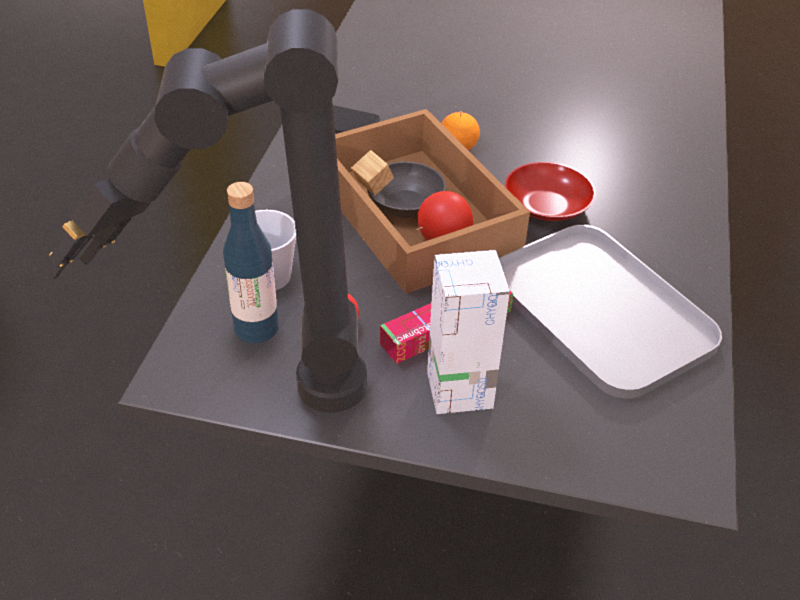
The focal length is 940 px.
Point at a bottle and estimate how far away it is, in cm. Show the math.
Position in the image: (249, 270)
Edge pixels: (225, 264), (272, 260)
Apparent size = √((272 - 225)² + (264 - 260)²) = 47 px
Real size ≈ 5.8 cm
Depth = focal length · real size / apparent size = 940 · 5.8 / 47 = 116.0 cm
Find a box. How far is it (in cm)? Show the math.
Position in the image: (466, 330)
Edge pixels: (430, 329), (503, 334)
Apparent size = √((503 - 430)² + (334 - 329)²) = 73 px
Real size ≈ 9.0 cm
Depth = focal length · real size / apparent size = 940 · 9.0 / 73 = 115.9 cm
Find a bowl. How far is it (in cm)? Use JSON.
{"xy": [408, 189], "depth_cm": 148.8}
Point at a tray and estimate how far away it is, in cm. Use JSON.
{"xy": [608, 311], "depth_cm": 130.6}
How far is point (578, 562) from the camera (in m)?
1.89
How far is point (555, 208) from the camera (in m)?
1.47
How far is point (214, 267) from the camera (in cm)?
135.8
